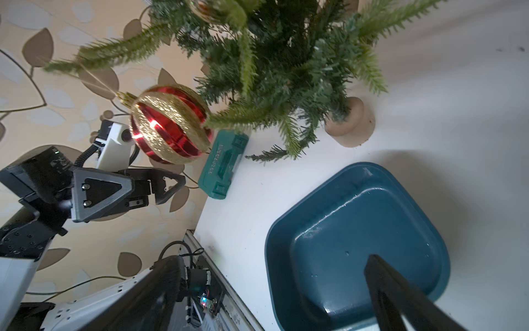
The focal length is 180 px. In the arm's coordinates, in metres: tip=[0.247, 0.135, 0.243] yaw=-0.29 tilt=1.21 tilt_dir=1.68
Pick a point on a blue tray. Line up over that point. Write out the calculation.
Blue tray: pixel (359, 217)
Spot straight below the gripper: (406, 282)
Error right in the image ~ -0.037 m
Error up in the image ~ 0.086 m
Image right, in the arm's axes = (cos(yaw), sin(yaw)) = (cos(-0.29), sin(-0.29)) = (0.958, -0.286)
Image up, in the arm's axes = (-sin(yaw), cos(yaw)) = (0.286, 0.958)
Move = error right * image right + error up * image up = -0.037 * (0.958, -0.286) + 0.086 * (0.286, 0.958) = (-0.011, 0.093) m
Target = tip + move = (0.247, 0.135) + (-0.011, 0.093) = (0.236, 0.228) m
Distance to move = sqrt((-0.011)**2 + 0.093**2) = 0.094 m
Lined up before moving (within 0.02 m)? 0.094 >= 0.02, so no
